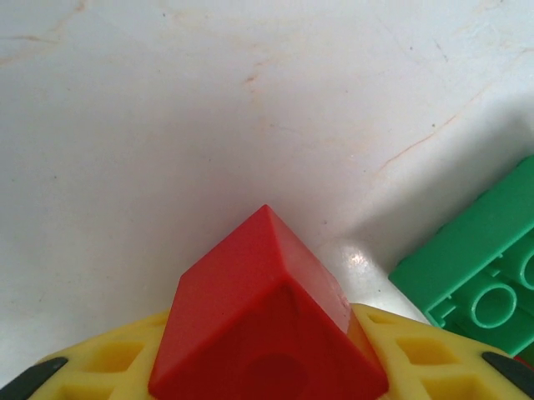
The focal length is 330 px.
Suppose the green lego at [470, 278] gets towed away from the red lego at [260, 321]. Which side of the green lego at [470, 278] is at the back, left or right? left
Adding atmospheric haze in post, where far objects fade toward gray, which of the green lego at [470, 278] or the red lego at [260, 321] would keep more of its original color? the red lego
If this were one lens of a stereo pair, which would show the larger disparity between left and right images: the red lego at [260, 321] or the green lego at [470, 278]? the red lego
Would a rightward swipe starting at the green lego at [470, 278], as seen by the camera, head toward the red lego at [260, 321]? no
